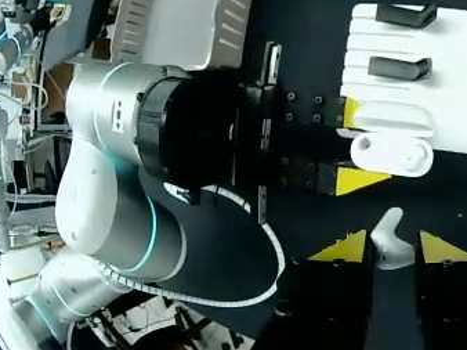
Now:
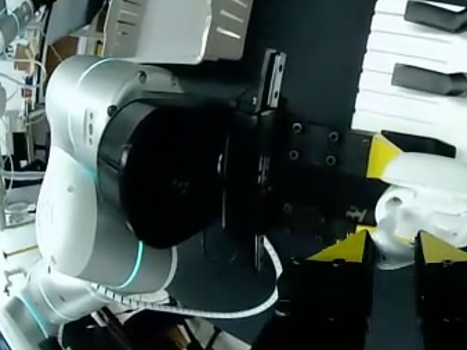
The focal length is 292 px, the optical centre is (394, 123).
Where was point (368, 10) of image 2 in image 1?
[346, 16]
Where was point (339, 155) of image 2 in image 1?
[321, 112]
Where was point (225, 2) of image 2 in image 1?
[226, 17]
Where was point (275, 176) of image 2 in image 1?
[274, 142]
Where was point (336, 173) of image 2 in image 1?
[320, 128]
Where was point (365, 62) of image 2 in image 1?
[346, 60]
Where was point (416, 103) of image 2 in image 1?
[390, 89]
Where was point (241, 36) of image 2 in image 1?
[239, 47]
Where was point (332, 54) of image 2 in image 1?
[318, 55]
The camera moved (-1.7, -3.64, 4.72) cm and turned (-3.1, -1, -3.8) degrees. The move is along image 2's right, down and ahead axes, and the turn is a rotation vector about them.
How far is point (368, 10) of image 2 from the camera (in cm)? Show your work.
In image 1: (346, 16)
Lens distortion: too large to triangulate
Estimated depth: about 28.9 cm
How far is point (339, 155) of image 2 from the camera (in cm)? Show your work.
In image 1: (321, 112)
Lens distortion: small
Without the rotation = (321, 112) rotated by (3.1, 1, 3.8) degrees = (328, 92)
Parallax in y = 92 - 155 = -63 px
Pixels from centre = 92 - 123 = -31 px
Depth = (focal length * move down - pixels from centre * move ahead) / parallax = (292 * (-3.64) - (-31) * 4.72) / (-63) = (-1062.88 - (-146.32)) / (-63) = -916.56 / (-63) = 14.5 cm
